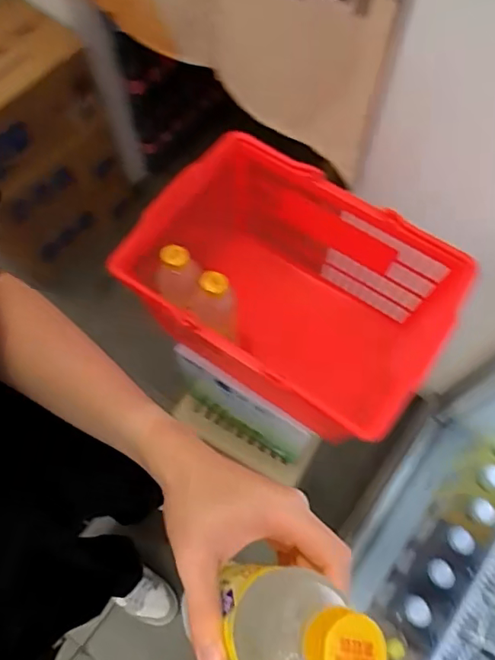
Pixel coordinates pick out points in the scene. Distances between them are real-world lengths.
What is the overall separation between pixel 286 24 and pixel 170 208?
1.245ft

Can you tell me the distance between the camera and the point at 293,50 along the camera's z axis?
0.90 metres

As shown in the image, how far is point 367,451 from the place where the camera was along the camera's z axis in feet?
5.44

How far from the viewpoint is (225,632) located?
0.28 m

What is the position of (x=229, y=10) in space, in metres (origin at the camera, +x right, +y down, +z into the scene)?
(-0.031, -0.549, 0.902)

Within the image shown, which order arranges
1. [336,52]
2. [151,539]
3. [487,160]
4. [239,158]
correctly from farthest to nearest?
[151,539] → [487,160] → [336,52] → [239,158]

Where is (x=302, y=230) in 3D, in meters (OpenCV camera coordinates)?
(0.087, -0.157, 0.827)

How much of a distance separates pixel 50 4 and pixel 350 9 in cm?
82.5

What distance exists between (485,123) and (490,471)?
0.69 metres

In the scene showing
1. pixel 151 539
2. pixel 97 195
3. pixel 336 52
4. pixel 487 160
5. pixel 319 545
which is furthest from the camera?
pixel 97 195

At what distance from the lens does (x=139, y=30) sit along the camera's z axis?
1120 millimetres

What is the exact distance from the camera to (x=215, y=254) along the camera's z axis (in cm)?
89.7

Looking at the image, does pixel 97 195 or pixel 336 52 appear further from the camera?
pixel 97 195

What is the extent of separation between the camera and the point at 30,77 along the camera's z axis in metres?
1.18

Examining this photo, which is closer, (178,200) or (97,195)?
(178,200)

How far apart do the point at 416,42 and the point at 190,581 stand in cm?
86.9

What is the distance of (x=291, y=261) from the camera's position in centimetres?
89.3

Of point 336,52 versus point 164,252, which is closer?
point 164,252

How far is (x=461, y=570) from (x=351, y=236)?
715mm

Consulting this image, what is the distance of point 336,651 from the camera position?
21.2 centimetres

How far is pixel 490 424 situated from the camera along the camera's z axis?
113.4cm

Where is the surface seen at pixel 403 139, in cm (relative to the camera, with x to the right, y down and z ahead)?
(30.3, -36.9, 102.1)

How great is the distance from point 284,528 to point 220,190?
1.993 feet
